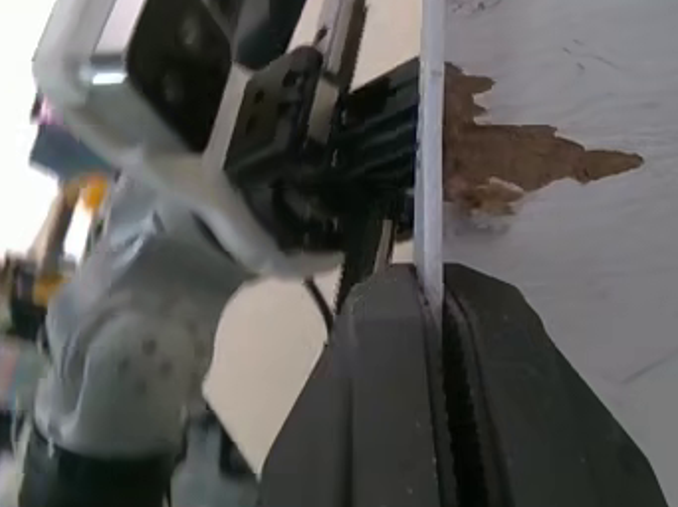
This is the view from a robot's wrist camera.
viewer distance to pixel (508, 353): 2.9 inches
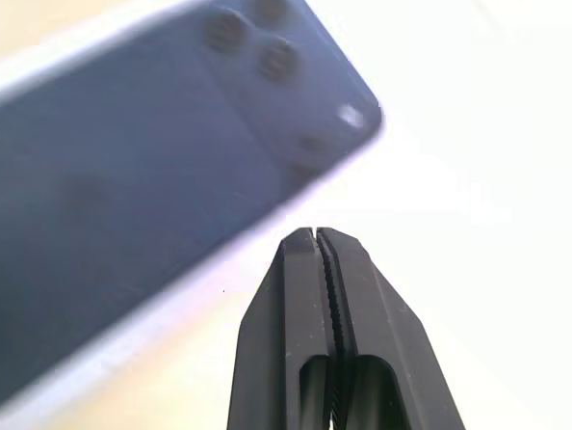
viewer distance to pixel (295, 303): 2.6 inches
